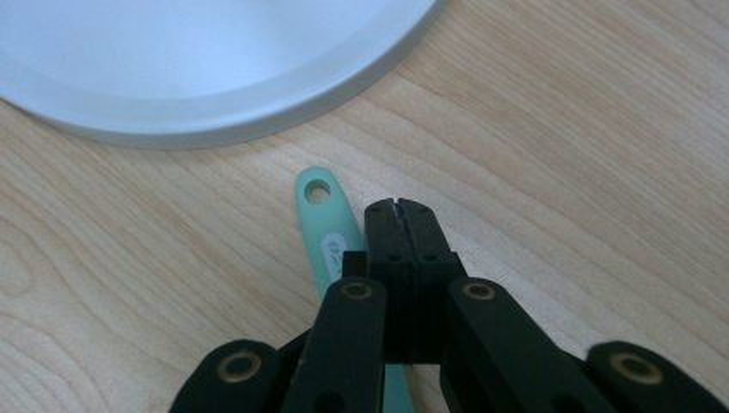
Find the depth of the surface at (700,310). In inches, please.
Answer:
The camera is 4.4 in from the surface at (700,310).
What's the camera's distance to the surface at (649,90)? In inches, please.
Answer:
Approximately 5.0 in.
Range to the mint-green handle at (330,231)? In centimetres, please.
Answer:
Maybe 11.2 cm.
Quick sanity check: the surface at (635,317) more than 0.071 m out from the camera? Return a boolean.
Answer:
True
